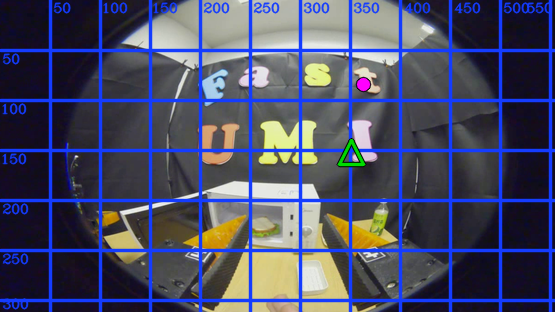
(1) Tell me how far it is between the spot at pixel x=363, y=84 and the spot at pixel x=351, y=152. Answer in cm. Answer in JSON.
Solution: {"answer_cm": 59.6}
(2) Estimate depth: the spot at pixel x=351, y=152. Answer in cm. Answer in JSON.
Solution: {"answer_cm": 79.7}
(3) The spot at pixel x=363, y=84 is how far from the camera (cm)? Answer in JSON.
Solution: {"answer_cm": 80.6}
